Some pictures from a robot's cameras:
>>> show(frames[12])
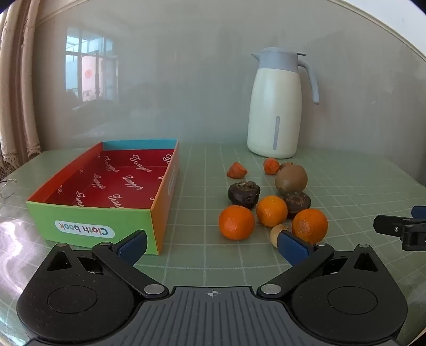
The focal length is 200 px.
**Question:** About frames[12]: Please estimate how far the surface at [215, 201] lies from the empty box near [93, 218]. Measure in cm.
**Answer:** 16.8 cm

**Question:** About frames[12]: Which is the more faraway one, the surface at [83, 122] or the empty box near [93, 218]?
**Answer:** the surface at [83, 122]

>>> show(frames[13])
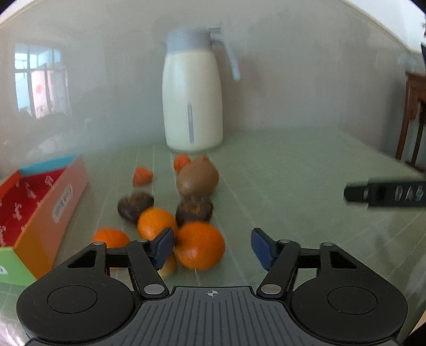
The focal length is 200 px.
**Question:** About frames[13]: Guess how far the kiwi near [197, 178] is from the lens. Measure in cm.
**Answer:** 24.1 cm

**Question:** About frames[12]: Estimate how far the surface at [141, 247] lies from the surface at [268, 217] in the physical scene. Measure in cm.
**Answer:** 15.2 cm

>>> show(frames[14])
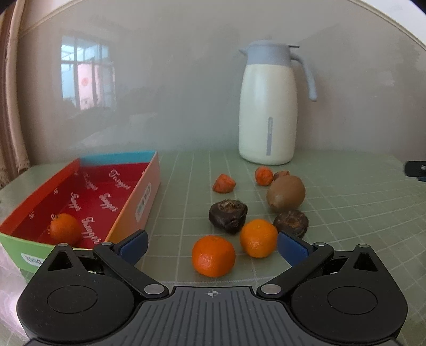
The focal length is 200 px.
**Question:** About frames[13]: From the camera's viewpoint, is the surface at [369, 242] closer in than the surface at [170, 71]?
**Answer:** yep

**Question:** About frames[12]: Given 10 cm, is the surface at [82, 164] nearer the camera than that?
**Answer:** nope

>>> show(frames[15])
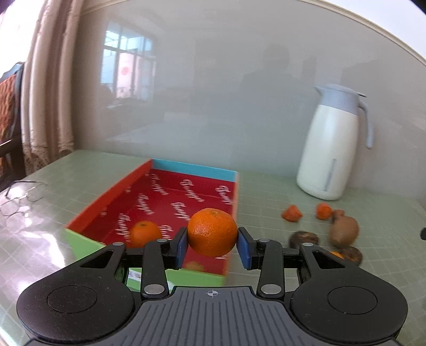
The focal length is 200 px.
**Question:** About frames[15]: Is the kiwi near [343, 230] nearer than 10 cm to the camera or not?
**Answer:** nope

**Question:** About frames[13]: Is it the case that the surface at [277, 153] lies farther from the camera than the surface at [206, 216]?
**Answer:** yep

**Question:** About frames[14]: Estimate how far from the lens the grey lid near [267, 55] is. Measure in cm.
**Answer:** 31.6 cm

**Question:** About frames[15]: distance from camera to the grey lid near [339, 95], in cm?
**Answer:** 32.9 cm

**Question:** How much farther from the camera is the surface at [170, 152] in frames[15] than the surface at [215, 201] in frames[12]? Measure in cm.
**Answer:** 27.3 cm

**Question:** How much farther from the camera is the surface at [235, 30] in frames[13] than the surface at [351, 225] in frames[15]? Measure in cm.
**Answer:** 14.8 cm

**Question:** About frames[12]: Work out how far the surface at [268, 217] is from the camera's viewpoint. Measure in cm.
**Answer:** 22.0 cm

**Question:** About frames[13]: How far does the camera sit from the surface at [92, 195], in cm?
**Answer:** 27.7 cm

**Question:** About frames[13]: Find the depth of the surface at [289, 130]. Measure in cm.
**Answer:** 53.6 cm

